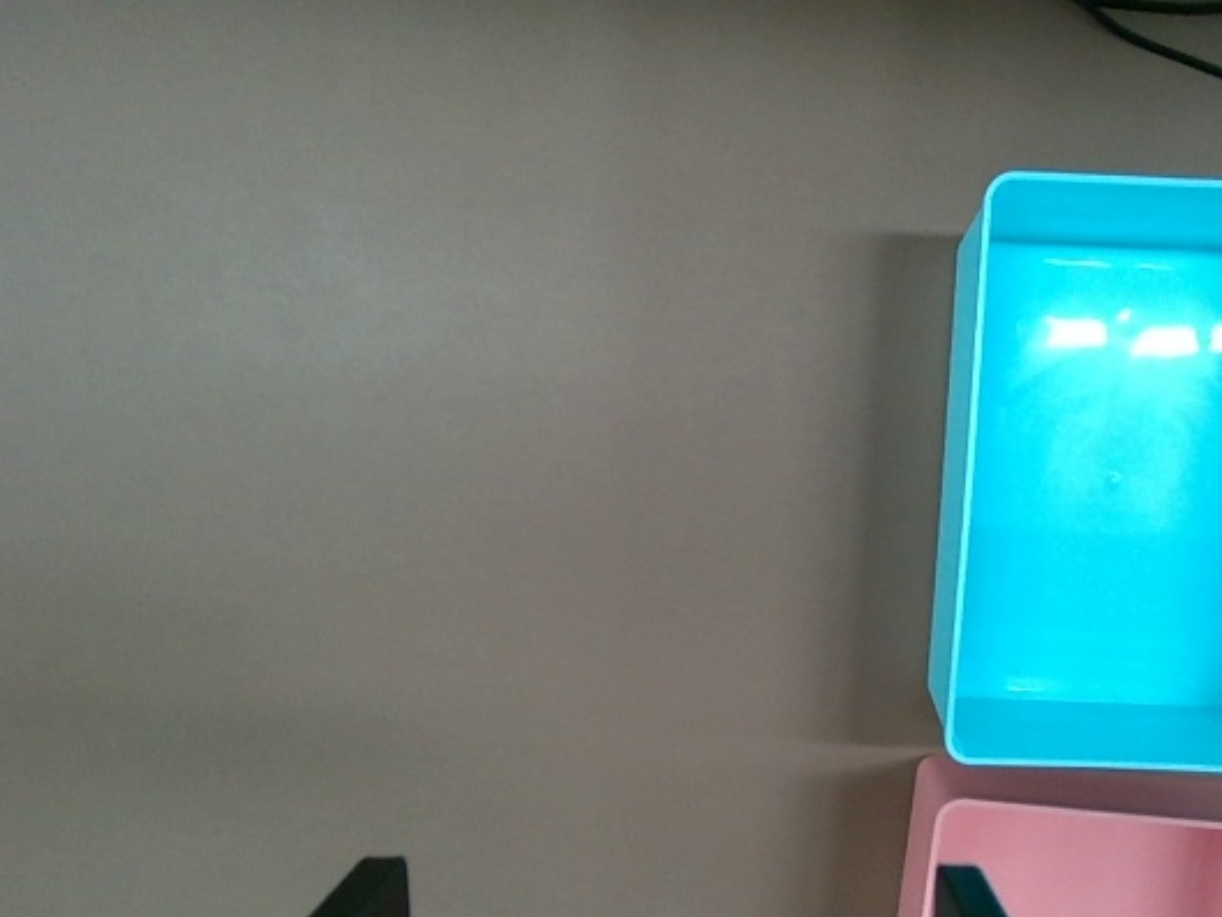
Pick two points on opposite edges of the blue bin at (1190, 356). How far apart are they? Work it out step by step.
Real size ~ 32.0 cm
Opposite edges: (1163, 767), (1205, 181)
Apparent size = sqrt((1205 - 1163)**2 + (767 - 181)**2) = 588 px
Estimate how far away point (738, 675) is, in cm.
60.3
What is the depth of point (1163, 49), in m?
0.54
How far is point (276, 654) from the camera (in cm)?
60.5
